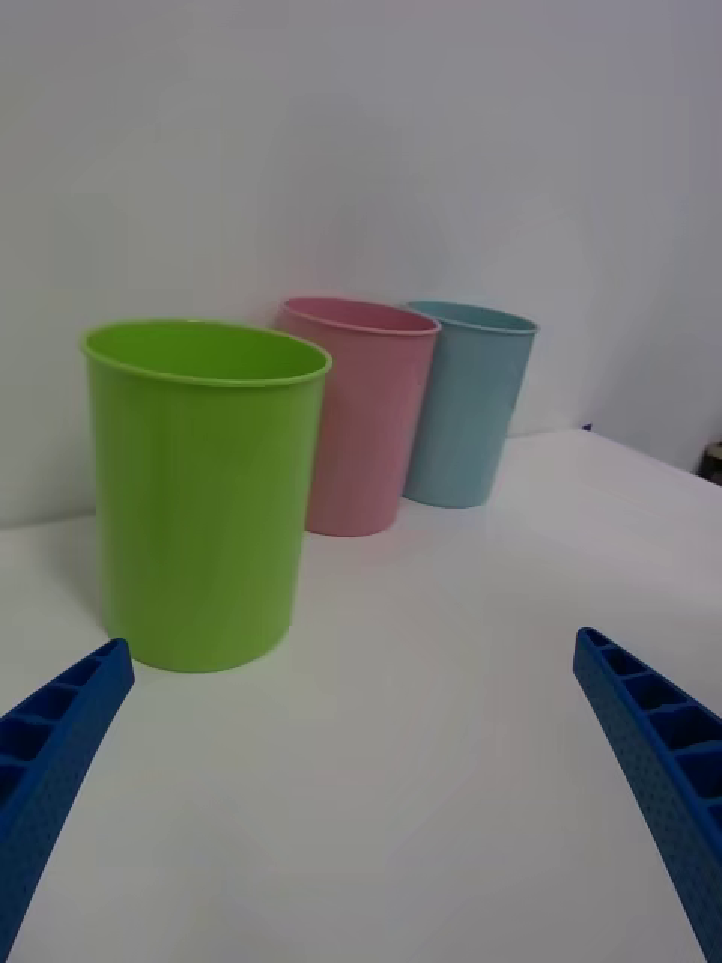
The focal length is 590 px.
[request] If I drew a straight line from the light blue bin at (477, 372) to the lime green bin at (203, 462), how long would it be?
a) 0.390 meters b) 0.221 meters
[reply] a)
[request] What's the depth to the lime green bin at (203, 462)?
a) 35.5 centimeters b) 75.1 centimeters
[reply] a)
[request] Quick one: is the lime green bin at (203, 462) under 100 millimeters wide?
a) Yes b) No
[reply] b)
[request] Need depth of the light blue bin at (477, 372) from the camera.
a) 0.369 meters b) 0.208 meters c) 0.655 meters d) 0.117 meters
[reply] c)
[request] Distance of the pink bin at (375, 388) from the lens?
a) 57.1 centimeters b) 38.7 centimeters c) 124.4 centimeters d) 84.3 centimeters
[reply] a)
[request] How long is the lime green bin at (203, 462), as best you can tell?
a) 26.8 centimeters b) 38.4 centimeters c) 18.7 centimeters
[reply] a)
